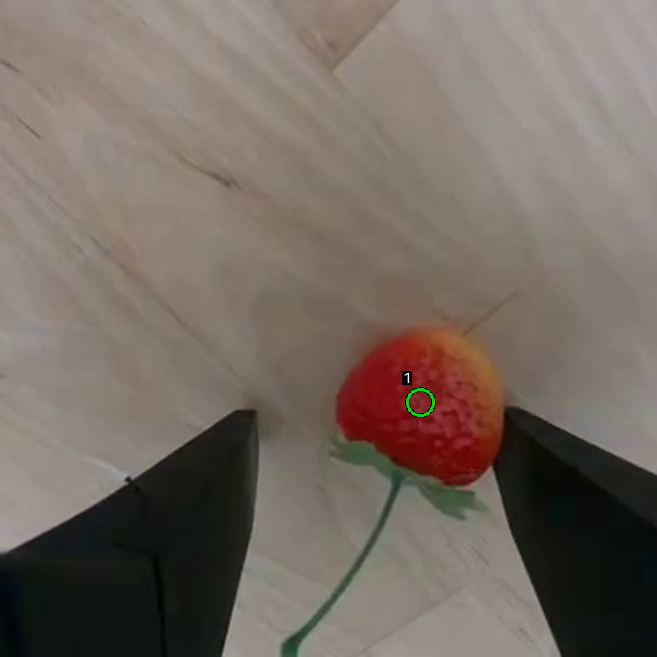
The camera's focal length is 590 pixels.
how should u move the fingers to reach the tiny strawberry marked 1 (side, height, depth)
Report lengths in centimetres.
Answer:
0.5 right, 1.4 up, 1.5 back
